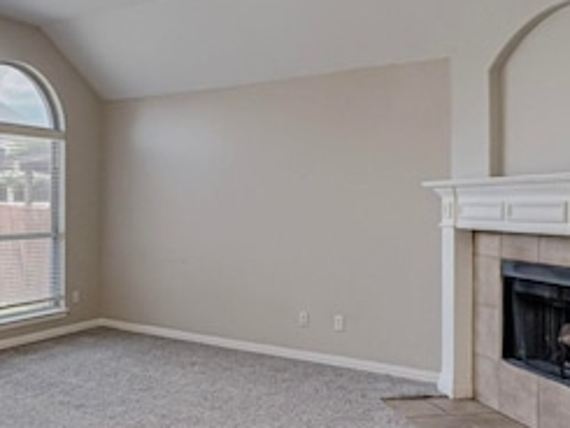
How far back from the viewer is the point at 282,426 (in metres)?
3.88

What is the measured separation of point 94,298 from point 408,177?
337cm

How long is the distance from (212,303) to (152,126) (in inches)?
73.3

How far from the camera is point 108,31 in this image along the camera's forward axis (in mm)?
5465

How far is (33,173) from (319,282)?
2844 mm

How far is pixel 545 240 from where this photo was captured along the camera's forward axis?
13.5 feet

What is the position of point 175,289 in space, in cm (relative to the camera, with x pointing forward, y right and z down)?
(615, -111, 75)

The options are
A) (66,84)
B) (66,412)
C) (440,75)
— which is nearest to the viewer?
(66,412)

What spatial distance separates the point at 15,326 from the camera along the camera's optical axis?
5.36m

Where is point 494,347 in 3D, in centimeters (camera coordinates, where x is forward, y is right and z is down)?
(457, 127, 86)

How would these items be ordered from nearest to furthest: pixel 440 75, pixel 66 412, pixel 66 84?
pixel 66 412, pixel 440 75, pixel 66 84

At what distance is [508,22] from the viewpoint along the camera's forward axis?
14.4 ft

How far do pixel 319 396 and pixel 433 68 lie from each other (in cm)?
252

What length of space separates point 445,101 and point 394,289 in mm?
1457

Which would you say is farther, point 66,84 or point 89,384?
point 66,84

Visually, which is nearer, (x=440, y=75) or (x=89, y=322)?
(x=440, y=75)

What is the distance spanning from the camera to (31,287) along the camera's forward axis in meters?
5.73

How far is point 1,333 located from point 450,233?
3.74 meters

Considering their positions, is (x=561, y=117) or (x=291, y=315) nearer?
(x=561, y=117)

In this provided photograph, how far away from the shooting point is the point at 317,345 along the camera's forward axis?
18.1ft

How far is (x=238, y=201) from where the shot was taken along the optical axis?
5865 millimetres

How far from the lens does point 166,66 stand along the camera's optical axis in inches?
226

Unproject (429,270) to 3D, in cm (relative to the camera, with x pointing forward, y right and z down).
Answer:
(511, 99, 42)
